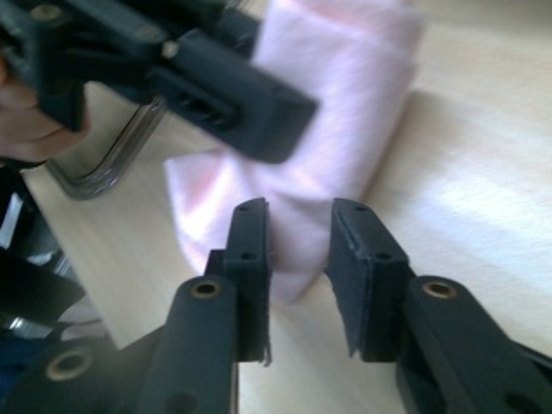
Input: How far does the spot at x=28, y=238 lie from the point of view of this shot? Use a full sentence.
Output: The distance between the camera and the spot at x=28, y=238 comes out to 136.5cm.
Input: Check whether the spot at x=388, y=357 lies at a greater depth than the spot at x=266, y=176.
Output: no
Input: Which object, the spot at x=494, y=307 or the spot at x=242, y=28, has more distance to the camera? Use a full sentence.
Output: Of the spot at x=494, y=307 and the spot at x=242, y=28, the more distant from the viewpoint is the spot at x=242, y=28.
Input: Which one's nearer, the spot at x=43, y=183 or the spot at x=490, y=285? Use a full sentence.
Output: Between the spot at x=43, y=183 and the spot at x=490, y=285, the one that comes first in depth is the spot at x=490, y=285.
Input: how far is the spot at x=28, y=238 from the spot at x=490, y=285 in real life
Use a full sentence.
Output: The distance of the spot at x=490, y=285 from the spot at x=28, y=238 is about 160.5cm.
Input: Checking: how far is the spot at x=494, y=307 from the spot at x=266, y=176? Use a full sentence.
Output: A straight line from the spot at x=494, y=307 to the spot at x=266, y=176 would be 6.9cm long.
Input: Not the pixel distance, the real one: how far is the spot at x=43, y=183 from the spot at x=242, y=28? Use a full sentence.
Output: Measured in 3D, the distance from the spot at x=43, y=183 to the spot at x=242, y=28 is 17.9cm.
